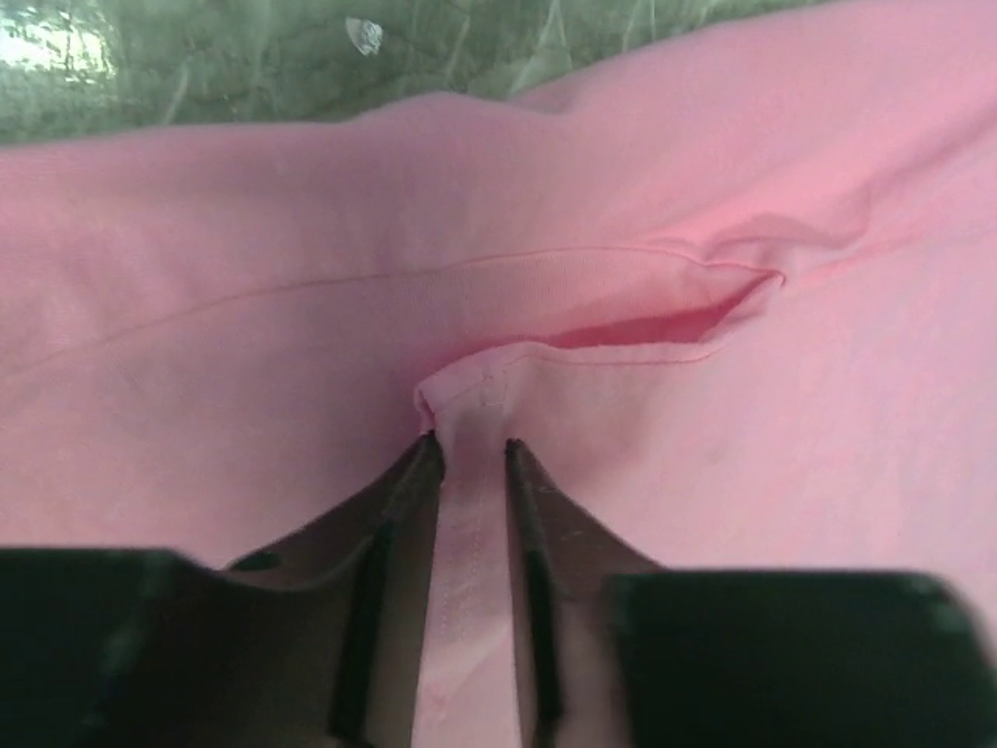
**Could you estimate how far the marble at pixel x=88, y=66 is from the fingertips of the gripper in inches? Use a full sentence.**
Measured from the fingertips, the marble at pixel x=88, y=66 is 4.2in away.

